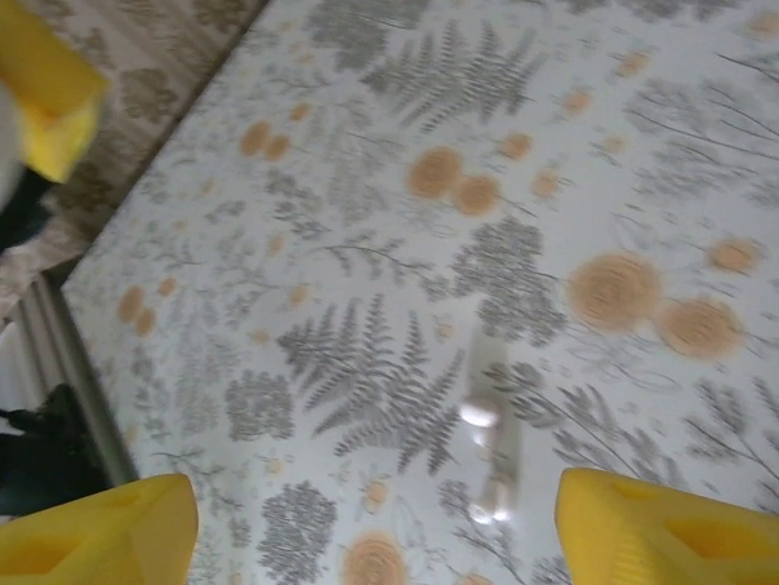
**fingertips—the tiny white earbud @ (479,411) distance?**
17.4 centimetres

